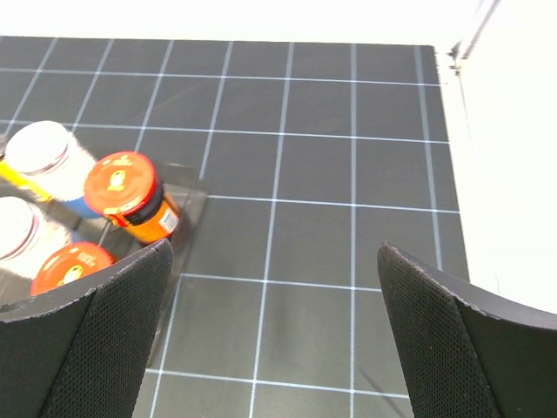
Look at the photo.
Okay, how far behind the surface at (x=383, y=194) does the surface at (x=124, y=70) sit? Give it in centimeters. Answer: 11.4
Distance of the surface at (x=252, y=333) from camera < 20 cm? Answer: no
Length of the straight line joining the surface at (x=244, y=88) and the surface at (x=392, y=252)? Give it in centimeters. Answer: 46.3
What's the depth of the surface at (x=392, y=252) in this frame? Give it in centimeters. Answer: 13.5
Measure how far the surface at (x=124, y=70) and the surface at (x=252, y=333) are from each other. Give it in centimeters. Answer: 47.2
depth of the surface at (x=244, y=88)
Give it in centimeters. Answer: 53.6
